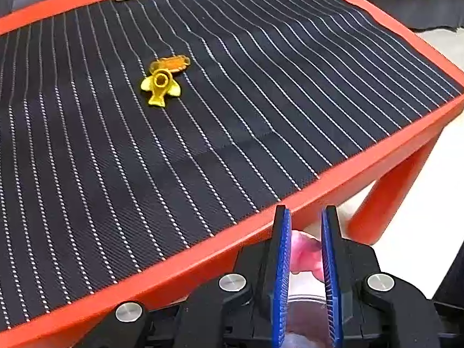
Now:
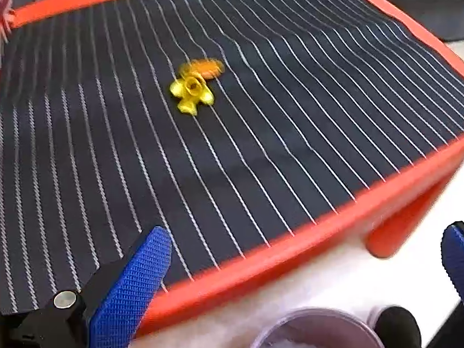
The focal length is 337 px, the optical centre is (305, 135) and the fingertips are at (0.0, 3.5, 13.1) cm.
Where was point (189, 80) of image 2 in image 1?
[158, 76]
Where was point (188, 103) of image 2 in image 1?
[156, 97]
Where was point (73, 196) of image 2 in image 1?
[53, 194]
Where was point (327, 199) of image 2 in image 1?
[292, 178]
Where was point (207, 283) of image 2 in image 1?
[180, 265]
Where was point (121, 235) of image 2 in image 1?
[99, 227]
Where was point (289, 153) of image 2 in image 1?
[255, 139]
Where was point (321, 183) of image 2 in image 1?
[286, 165]
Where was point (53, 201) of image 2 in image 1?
[34, 200]
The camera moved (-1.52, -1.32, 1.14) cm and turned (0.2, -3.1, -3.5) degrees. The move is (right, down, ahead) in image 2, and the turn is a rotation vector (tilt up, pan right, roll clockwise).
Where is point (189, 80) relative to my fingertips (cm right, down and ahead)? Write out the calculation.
Match in image 1: (158, 76)
Lens distortion: too large to triangulate
Depth ~ 30.1 cm
Right of the camera ~ -11.0 cm
Down from the camera ~ -5.2 cm
From the fingertips = (right, down, depth) - fingertips = (-11.0, -5.2, 30.1) - (0.0, 3.5, 13.1) = (-11.0, -8.7, 17.0) cm
If I closed now, would that point be between the fingertips? no
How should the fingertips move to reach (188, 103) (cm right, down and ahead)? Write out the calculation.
Match in image 1: (156, 97)
Lens distortion: too large to triangulate
Depth ~ 30.0 cm
Right of the camera ~ -11.0 cm
Down from the camera ~ -3.0 cm
From the fingertips = (right, down, depth) - fingertips = (-11.0, -3.0, 30.0) - (0.0, 3.5, 13.1) = (-11.0, -6.5, 16.9) cm
If I closed now, would that point be between the fingertips? no
